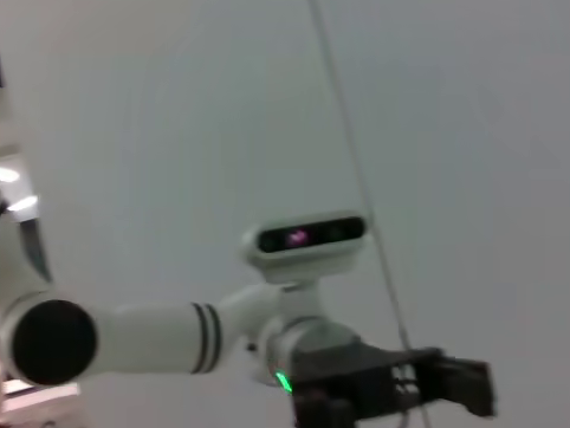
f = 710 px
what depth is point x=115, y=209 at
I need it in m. 0.851 meters
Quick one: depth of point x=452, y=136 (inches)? 33.9 inches
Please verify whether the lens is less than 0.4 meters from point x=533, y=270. no
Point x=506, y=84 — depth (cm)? 85.9 centimeters
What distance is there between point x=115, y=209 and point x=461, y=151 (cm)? 41.9 centimeters
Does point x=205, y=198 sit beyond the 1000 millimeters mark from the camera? no
